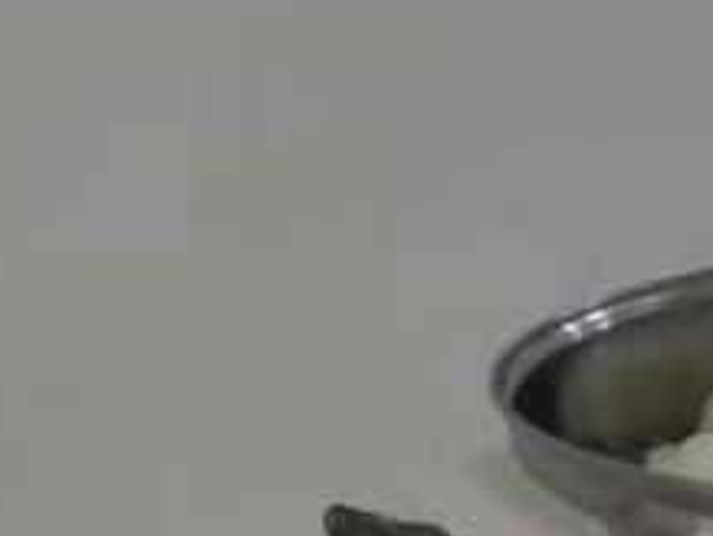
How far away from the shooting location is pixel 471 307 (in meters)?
0.722

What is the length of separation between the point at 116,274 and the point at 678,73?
366 millimetres

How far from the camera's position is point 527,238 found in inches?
28.42

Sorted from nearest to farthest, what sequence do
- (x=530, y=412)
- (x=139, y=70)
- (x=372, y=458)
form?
(x=530, y=412), (x=139, y=70), (x=372, y=458)

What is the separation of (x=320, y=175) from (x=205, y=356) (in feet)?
0.443

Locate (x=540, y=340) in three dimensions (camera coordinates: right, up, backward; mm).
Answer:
(71, -29, -469)

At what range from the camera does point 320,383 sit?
70.9cm

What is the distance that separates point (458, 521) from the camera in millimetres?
744

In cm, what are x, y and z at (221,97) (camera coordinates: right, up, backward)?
(-8.4, 10.6, -67.0)

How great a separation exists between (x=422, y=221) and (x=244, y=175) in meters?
0.115

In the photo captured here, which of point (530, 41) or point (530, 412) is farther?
point (530, 41)

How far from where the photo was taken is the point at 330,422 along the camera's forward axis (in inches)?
28.15

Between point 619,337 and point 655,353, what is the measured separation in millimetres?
19

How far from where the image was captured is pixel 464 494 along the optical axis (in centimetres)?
74.2

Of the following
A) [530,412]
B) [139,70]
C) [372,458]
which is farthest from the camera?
[372,458]

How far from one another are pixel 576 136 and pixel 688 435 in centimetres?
26.9

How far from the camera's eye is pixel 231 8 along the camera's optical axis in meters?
0.664

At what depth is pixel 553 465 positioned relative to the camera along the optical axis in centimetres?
35.9

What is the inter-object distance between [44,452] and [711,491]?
1.558 ft

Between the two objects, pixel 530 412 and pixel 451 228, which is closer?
pixel 530 412

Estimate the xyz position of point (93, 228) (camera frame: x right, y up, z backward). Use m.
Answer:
(-0.164, 0.025, -0.665)

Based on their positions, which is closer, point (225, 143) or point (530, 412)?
point (530, 412)

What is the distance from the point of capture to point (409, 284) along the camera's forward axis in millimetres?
712
